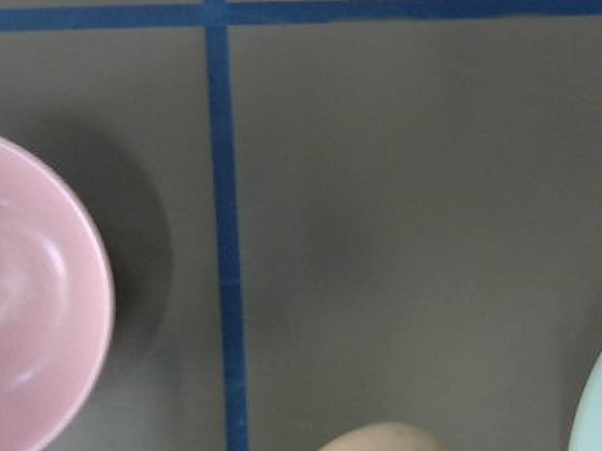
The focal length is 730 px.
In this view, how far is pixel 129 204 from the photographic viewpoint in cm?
31.7

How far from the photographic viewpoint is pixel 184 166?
12.54 inches

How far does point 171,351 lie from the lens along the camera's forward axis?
32.0 centimetres

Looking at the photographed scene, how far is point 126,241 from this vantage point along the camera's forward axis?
31.7 centimetres

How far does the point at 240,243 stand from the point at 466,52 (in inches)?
5.18

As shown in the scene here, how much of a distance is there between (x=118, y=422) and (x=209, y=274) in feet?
0.252

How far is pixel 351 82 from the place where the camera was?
32.3 cm

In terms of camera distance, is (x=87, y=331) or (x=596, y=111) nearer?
(x=87, y=331)

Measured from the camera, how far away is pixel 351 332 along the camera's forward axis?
0.325 m

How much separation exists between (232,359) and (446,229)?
0.368 ft

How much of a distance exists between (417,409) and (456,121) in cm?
13.2

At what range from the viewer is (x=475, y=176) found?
1.074 feet

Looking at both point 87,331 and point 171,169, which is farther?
point 171,169

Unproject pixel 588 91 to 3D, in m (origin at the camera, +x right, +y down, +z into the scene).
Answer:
(0.130, -0.061, 0.330)

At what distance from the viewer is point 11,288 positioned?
0.305 meters

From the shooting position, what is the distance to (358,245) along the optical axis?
12.77 inches

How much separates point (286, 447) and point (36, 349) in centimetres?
11.6

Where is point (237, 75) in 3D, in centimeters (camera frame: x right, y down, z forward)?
(-2.8, -6.5, 31.9)

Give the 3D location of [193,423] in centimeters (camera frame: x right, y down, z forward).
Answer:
(-4.8, 8.9, 32.1)

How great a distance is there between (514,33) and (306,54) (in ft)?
0.309
